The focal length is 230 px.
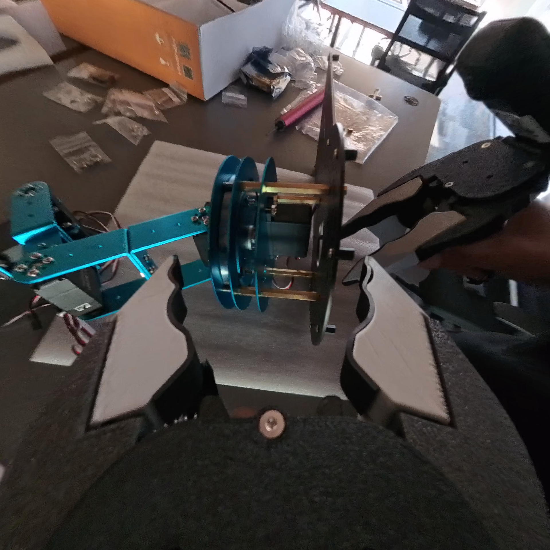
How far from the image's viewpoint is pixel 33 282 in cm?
14.2

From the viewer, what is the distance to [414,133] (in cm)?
43.9

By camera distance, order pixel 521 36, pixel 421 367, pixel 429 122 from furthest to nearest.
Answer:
pixel 429 122 > pixel 521 36 > pixel 421 367

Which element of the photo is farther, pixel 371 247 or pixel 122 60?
pixel 122 60

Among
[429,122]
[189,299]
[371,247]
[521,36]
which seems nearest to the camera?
[521,36]

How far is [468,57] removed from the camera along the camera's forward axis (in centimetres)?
13.5

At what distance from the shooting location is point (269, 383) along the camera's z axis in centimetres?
20.3

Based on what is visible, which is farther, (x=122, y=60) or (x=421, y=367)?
(x=122, y=60)

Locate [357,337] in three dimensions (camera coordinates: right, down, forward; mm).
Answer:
(28, 21, 78)

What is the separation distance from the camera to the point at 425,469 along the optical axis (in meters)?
0.045

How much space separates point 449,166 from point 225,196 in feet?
0.641

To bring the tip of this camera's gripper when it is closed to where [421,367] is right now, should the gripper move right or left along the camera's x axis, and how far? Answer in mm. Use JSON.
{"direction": "right", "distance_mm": 43}

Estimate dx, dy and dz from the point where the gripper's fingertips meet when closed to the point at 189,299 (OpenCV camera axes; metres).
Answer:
(-0.083, 0.038, 0.070)

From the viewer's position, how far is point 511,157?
0.552ft

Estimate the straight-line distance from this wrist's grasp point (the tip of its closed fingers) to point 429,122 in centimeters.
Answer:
53.7

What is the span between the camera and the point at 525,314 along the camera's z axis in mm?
844

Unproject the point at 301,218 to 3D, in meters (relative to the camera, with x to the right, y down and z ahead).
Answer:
(0.018, -0.039, 0.157)

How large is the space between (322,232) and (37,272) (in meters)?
0.171

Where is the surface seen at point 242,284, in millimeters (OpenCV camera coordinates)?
(-23, 6, 158)

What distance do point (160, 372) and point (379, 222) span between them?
0.243 metres

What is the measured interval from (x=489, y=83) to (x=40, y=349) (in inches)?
14.09

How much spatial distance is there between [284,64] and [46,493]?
1.968 ft

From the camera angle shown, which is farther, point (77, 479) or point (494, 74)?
point (494, 74)

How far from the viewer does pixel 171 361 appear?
0.069 m

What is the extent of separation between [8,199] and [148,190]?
0.134 meters

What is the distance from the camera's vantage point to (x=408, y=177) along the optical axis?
22.8 cm

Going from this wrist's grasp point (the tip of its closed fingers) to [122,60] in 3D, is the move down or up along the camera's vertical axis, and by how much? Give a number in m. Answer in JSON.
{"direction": "up", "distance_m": 0.328}
